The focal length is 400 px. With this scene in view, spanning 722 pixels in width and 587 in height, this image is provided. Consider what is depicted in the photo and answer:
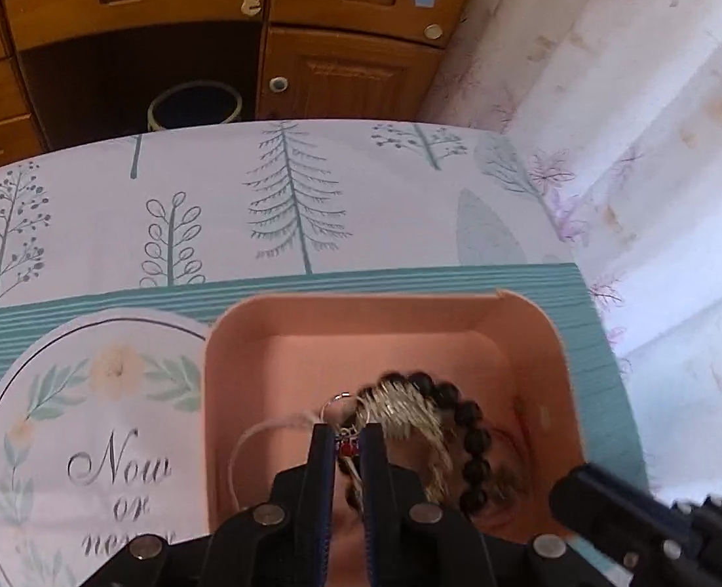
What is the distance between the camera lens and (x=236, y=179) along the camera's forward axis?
25.6cm

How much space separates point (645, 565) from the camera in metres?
0.076

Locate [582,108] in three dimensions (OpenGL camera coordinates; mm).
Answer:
(281, 240, -418)

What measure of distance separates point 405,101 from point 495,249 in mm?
617

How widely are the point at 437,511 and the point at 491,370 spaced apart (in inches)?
6.55

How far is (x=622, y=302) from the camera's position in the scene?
0.435 meters

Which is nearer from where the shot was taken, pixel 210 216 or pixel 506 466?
pixel 506 466

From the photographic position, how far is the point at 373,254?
0.828ft

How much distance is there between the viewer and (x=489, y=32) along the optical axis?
548 millimetres

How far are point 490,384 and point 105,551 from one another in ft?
0.764

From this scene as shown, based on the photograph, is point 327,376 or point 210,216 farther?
point 210,216

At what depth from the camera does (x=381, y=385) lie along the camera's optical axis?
180mm

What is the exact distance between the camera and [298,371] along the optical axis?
8.04 inches

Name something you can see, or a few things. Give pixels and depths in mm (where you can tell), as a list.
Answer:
- thin ring (344,401)
- pink box (227,374): 174 mm
- black bead bracelet (474,437)

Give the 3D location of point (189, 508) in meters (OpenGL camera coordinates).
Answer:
(-0.082, -0.102, -0.160)

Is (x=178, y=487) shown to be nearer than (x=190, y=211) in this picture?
Yes

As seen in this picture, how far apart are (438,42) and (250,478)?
2.526ft

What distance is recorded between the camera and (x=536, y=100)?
46.2 centimetres
